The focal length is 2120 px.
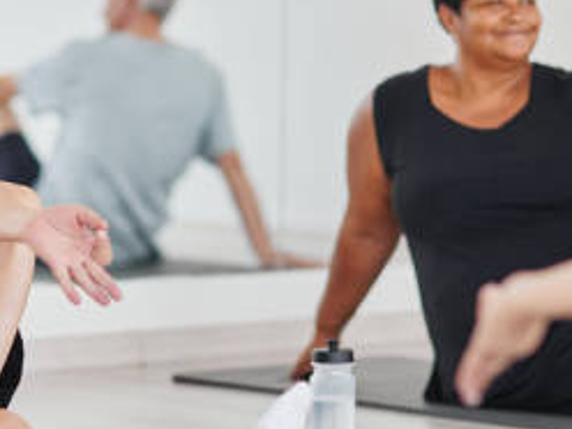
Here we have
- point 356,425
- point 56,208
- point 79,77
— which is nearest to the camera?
point 56,208

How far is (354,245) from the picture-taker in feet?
14.5

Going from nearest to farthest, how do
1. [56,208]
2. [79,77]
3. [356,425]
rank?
[56,208] < [356,425] < [79,77]

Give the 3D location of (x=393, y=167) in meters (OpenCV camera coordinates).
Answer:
(0.22, -0.10, 4.31)

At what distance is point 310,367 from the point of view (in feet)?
14.8

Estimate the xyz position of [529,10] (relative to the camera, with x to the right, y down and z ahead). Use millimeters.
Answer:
(475, -399, 4149)

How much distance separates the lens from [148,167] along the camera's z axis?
554 centimetres

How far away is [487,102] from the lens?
13.9ft

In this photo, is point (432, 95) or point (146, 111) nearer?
point (432, 95)

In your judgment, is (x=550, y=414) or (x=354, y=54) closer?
(x=550, y=414)

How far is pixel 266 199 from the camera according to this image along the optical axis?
5.76m

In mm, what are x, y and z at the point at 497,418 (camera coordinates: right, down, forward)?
(419, 405, 4227)

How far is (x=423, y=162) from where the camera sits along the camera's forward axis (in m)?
4.20

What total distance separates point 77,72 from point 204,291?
0.67 meters

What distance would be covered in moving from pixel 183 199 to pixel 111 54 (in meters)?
0.44

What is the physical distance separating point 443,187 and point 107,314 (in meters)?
1.41

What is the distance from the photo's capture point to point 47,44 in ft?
17.5

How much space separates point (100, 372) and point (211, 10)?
1.07m

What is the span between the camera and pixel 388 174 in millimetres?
4348

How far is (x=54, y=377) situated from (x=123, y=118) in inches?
31.7

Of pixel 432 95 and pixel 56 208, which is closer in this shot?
pixel 56 208

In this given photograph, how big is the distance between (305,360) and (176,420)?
34 cm

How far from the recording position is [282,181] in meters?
5.80
